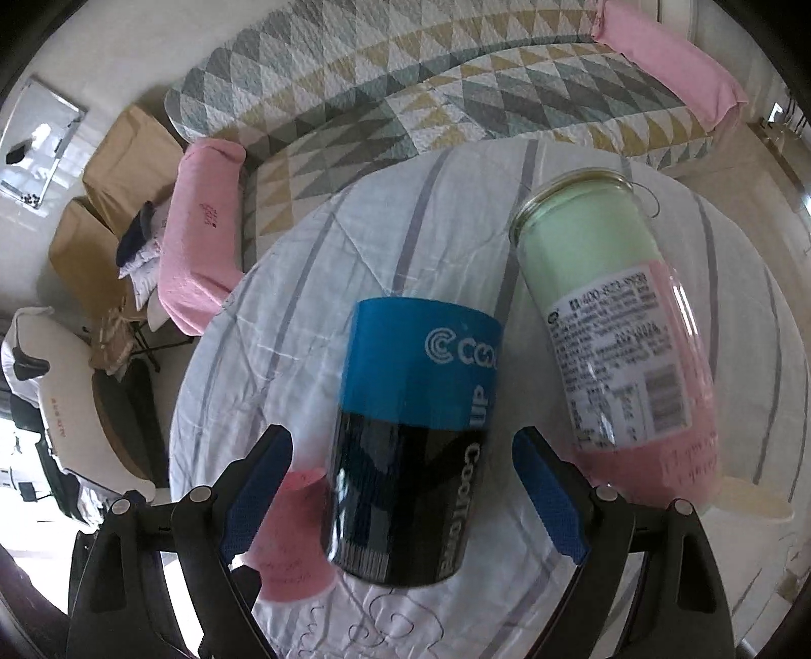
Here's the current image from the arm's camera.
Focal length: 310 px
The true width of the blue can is 5.3 cm.
